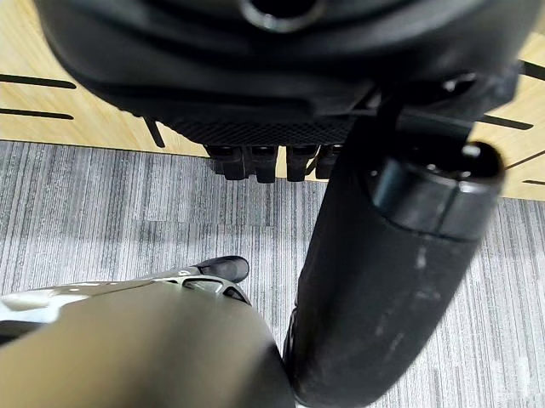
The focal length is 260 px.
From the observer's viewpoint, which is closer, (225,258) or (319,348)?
(319,348)

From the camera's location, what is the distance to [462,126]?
54 mm

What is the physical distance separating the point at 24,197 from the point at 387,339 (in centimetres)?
82.2

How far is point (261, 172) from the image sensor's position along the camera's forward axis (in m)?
0.146

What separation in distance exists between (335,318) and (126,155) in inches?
28.47

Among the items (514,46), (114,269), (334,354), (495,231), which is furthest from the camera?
(495,231)

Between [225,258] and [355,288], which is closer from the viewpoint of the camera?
[355,288]

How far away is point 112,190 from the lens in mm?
620

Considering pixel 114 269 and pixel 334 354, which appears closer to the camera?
pixel 334 354

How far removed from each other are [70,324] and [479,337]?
0.957 metres

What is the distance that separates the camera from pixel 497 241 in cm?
80.5

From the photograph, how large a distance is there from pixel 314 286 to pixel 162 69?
0.062 metres

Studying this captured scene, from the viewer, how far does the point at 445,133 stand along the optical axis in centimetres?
5.4

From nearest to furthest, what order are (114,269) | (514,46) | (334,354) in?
(514,46)
(334,354)
(114,269)

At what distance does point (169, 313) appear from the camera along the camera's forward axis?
11.0 cm

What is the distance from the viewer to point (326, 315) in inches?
2.70

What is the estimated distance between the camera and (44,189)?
0.597 meters

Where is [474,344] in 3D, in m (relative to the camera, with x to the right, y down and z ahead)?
(0.537, 0.363, 0.731)

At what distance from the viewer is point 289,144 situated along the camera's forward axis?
0.302ft

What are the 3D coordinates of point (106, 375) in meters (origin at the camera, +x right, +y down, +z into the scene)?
(-0.054, 0.047, 0.077)

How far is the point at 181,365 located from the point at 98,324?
3.6cm

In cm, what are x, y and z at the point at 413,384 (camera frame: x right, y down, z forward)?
(33.6, 44.2, 68.0)

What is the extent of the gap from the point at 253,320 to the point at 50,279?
26.67 inches
